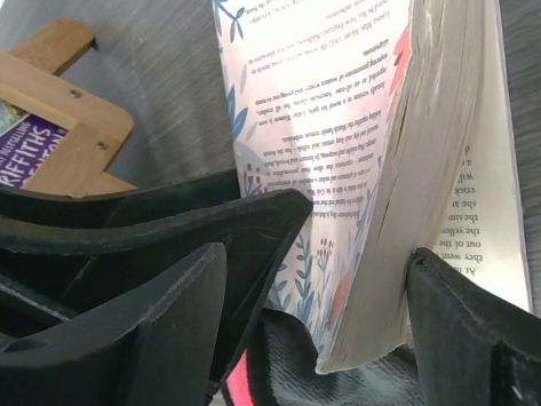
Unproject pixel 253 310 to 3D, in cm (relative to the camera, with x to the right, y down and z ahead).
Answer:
(-0.6, 4.0, 18.7)

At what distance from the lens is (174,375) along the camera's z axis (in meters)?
0.102

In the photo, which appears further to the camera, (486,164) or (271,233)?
(271,233)

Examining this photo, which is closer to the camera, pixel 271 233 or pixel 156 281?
pixel 156 281

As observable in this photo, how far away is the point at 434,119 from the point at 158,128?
0.226 meters

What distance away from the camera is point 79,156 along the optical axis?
12.36 inches

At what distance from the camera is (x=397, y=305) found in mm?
146

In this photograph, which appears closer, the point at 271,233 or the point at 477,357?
the point at 477,357

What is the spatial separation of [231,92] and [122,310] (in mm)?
157

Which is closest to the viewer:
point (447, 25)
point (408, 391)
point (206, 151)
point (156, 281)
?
point (156, 281)

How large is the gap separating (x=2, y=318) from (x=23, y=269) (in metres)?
0.019

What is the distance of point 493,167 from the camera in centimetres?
16.0

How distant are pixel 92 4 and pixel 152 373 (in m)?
0.353

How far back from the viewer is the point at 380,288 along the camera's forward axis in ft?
0.467

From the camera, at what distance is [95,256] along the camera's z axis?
162 mm

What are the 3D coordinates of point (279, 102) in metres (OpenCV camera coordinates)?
(0.004, -0.042, 0.209)

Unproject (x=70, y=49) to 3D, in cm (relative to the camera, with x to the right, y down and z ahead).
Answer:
(-14.2, -11.0, 36.9)

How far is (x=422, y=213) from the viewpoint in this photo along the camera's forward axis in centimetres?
14.6

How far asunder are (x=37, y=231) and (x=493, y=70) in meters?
0.151

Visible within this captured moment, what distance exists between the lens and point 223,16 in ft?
0.750

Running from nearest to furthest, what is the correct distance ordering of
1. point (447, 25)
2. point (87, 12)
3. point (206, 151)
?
point (447, 25) → point (206, 151) → point (87, 12)

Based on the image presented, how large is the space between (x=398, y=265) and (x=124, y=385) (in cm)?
9.0

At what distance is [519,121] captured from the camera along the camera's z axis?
0.156 m
